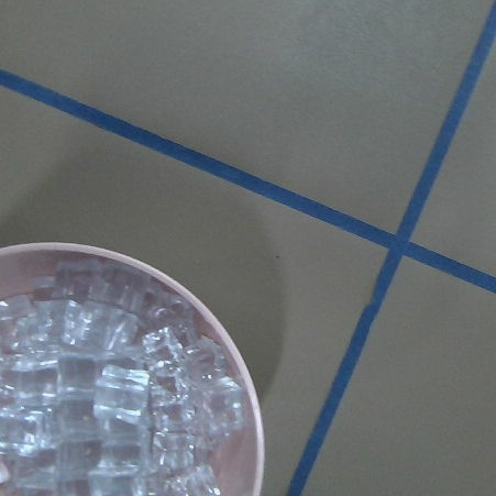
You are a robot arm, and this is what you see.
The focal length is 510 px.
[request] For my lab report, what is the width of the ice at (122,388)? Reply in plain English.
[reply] Close to 2.8cm.
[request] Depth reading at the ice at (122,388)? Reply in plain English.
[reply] The camera is 27.7cm from the ice at (122,388).
